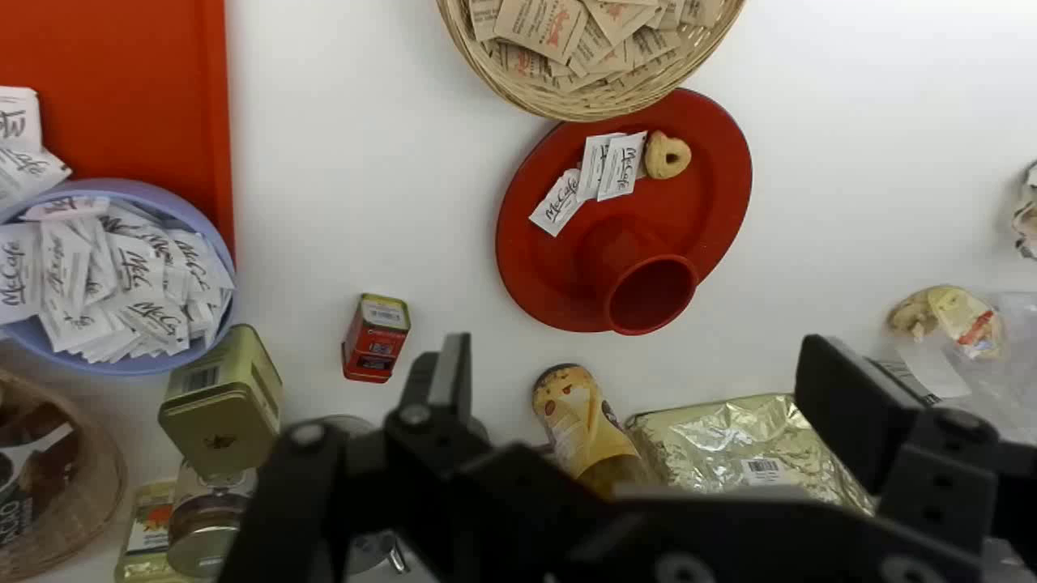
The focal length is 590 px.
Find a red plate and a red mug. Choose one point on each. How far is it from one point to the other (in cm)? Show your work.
Red plate: pixel (519, 236), depth ~ 55.5 cm
Red mug: pixel (648, 295), depth ~ 58.4 cm
Gap across the image ~ 13.8 cm
Depth gap = 58.4 - 55.5 = 2.9 cm
Distance = sqrt(gap across the image**2 + depth gap**2) = sqrt(13.8**2 + 2.9**2) = 14.1 cm
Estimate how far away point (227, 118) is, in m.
0.433
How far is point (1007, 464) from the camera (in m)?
0.113
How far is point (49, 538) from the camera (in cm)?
51.2
